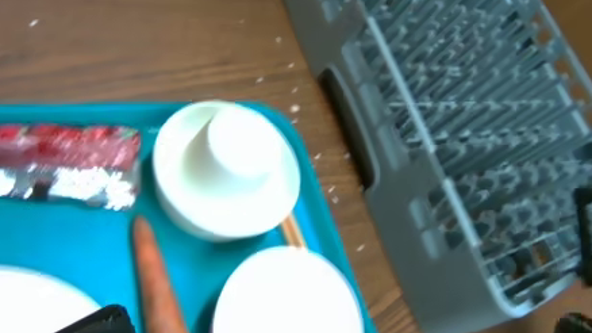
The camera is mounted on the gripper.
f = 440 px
point 492,26 or point 189,324 in front	point 189,324
distant one of point 289,205, point 553,79	point 553,79
point 189,324 → point 472,303 length	24.1 cm
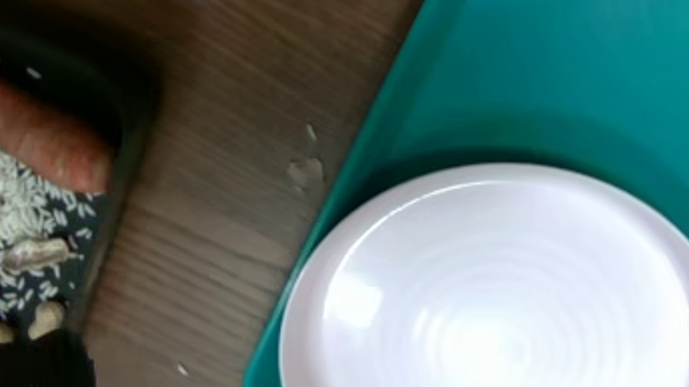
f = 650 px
point 57,283 or point 467,187 in front	point 467,187
distant one of point 103,327, point 585,257	point 103,327
point 467,187 → point 103,327 length	18.9 cm
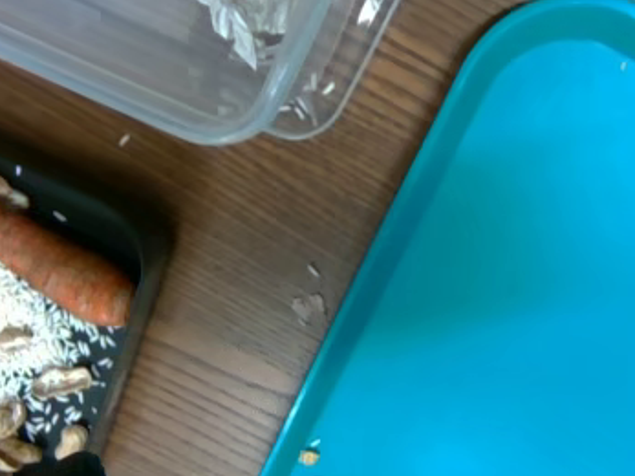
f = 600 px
point 32,431 or point 562,238 in front	point 562,238
point 387,405 → point 32,431 length	18.3 cm
